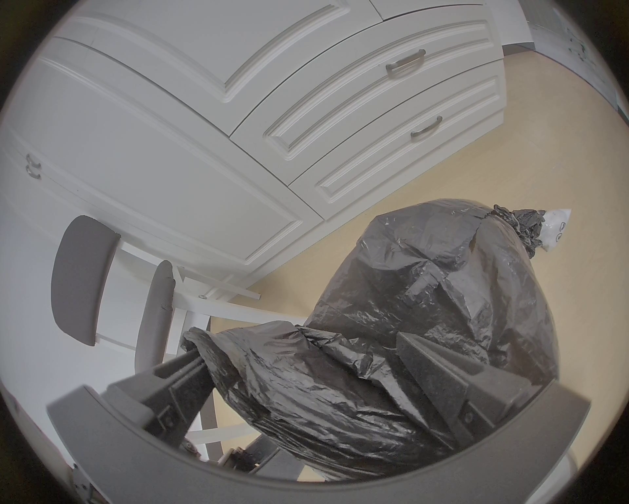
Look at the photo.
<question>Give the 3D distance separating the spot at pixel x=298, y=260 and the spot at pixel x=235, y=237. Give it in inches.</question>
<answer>10.3 inches</answer>
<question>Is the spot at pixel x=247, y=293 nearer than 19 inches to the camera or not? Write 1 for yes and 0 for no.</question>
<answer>0</answer>
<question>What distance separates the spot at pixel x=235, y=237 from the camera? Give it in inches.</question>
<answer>20.6 inches</answer>
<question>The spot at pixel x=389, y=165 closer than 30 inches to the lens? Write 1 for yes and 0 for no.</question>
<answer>1</answer>
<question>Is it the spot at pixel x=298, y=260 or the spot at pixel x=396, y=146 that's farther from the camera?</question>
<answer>The spot at pixel x=298, y=260</answer>
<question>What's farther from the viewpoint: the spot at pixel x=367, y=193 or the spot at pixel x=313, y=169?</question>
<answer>The spot at pixel x=367, y=193</answer>
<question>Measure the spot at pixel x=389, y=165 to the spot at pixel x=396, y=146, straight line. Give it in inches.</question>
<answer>2.2 inches</answer>
